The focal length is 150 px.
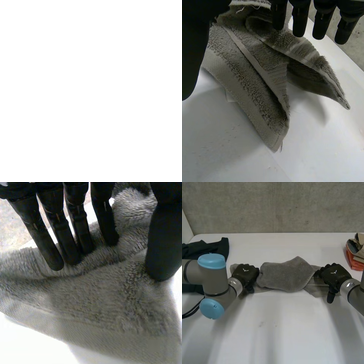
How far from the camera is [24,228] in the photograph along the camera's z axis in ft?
1.736

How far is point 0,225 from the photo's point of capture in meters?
0.491

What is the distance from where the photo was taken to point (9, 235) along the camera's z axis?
1.676 ft

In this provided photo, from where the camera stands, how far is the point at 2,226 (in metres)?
0.494

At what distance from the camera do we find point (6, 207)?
19.23 inches

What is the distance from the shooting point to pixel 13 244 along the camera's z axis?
0.523 metres

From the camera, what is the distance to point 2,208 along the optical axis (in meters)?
0.482

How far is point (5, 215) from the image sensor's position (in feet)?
1.613
